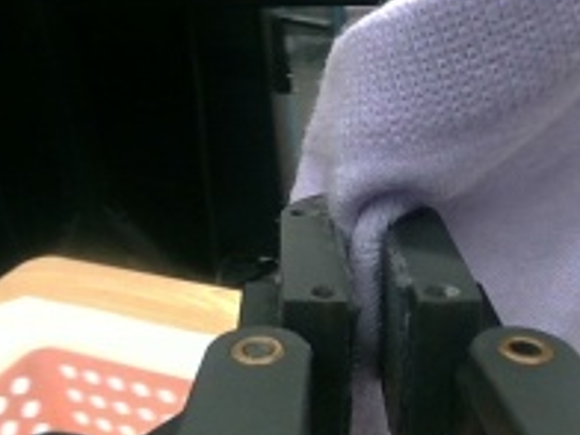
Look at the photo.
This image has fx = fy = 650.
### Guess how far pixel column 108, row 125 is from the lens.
143 cm.

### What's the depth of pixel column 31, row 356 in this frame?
32 cm.

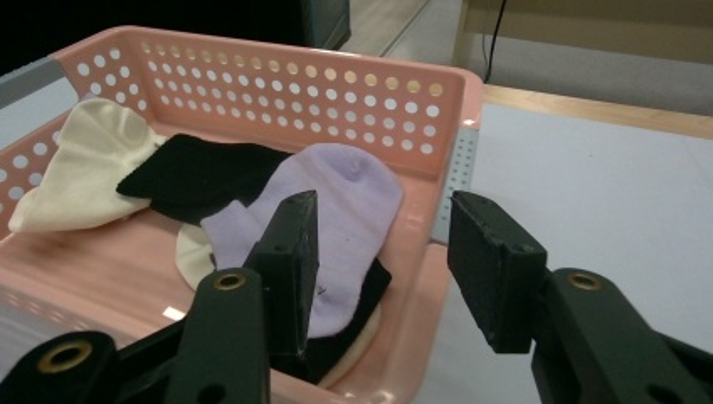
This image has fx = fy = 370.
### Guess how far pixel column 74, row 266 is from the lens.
23 cm.

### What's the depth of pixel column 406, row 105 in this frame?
25 cm.

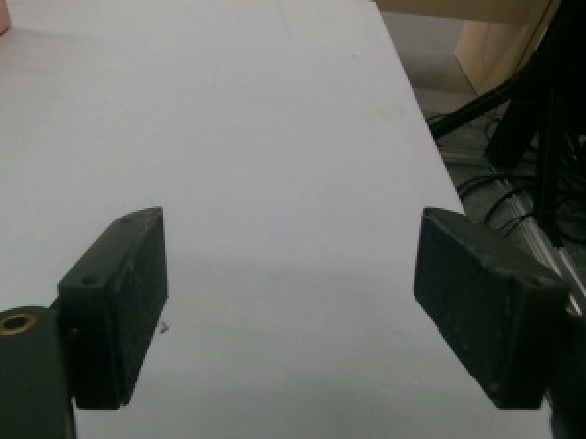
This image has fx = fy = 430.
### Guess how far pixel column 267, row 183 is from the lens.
19 cm.

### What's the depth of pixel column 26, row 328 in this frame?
6 cm.

